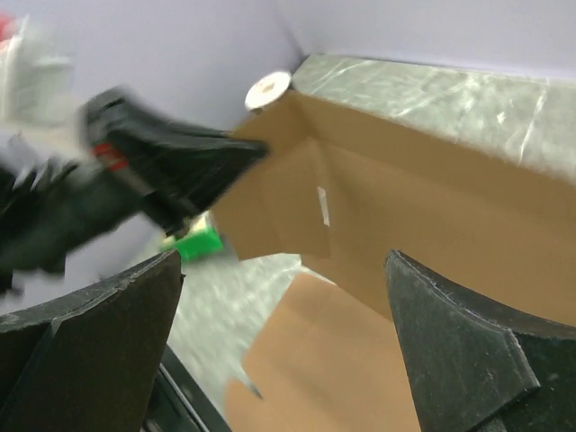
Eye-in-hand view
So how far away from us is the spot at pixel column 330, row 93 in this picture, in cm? 77.9cm, roughly.
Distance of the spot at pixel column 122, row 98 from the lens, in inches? That's 9.5in.
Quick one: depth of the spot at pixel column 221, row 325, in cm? The spot at pixel column 221, row 325 sits about 58.1cm away.
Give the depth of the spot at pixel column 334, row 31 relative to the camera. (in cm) 79.7cm, roughly.
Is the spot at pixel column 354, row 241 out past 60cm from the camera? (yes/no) no
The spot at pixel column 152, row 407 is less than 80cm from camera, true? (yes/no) yes
